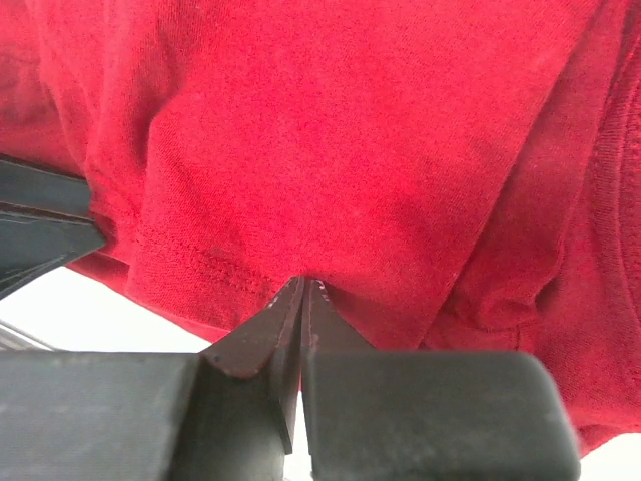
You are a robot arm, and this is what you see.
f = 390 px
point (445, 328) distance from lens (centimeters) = 13.4
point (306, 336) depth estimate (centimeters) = 9.1
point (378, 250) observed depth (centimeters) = 13.3
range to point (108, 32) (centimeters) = 14.8
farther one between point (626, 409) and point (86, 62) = point (86, 62)
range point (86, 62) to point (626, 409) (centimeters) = 23.2
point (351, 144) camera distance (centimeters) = 12.8
